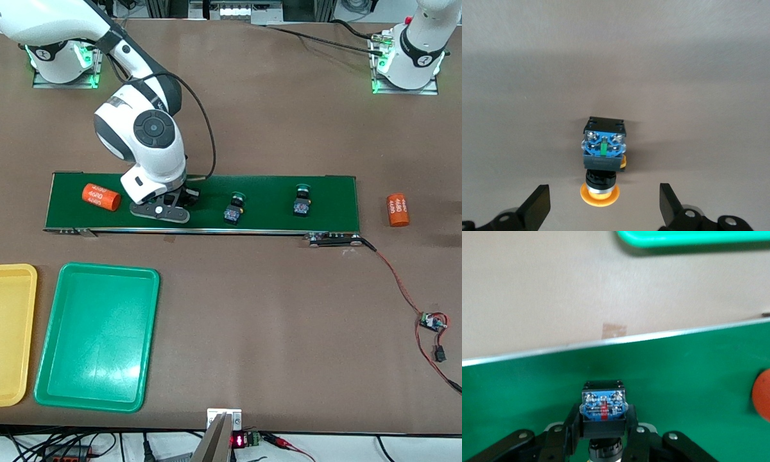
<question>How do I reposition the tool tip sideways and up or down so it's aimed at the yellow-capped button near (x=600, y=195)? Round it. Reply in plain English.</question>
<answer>To face the yellow-capped button near (x=600, y=195) head-on, the hand should translate 1cm to the left and 1cm down.</answer>
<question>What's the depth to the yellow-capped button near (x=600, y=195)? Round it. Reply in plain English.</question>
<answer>The camera sees the yellow-capped button near (x=600, y=195) at a depth of 17cm.</answer>
